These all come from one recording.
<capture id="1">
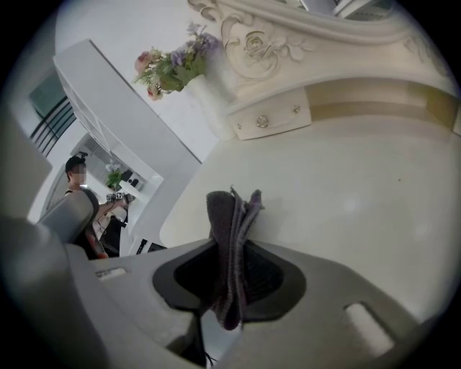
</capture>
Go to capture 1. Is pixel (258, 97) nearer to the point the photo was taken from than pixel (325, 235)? No
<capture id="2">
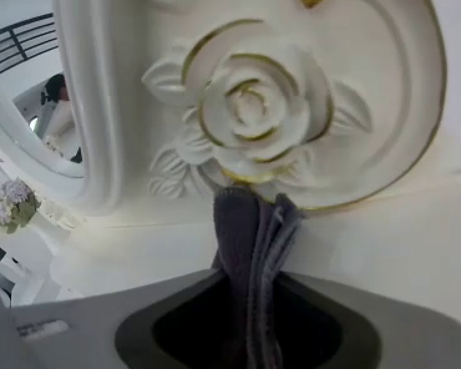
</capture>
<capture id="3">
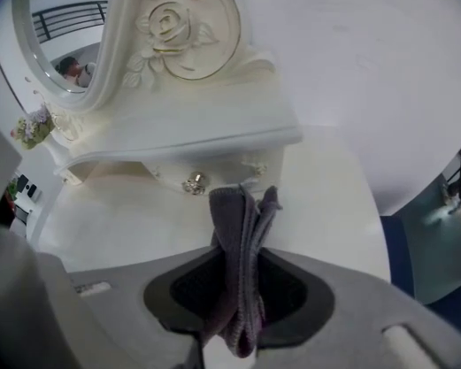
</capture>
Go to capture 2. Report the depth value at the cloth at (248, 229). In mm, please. 102mm
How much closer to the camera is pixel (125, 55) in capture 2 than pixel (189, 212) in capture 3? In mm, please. 91mm
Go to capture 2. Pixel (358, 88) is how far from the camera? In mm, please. 58mm
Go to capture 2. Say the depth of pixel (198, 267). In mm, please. 163mm
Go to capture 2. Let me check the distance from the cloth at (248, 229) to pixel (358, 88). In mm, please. 86mm
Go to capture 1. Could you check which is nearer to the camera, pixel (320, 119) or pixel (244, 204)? Pixel (244, 204)
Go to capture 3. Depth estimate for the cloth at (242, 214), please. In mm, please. 99mm
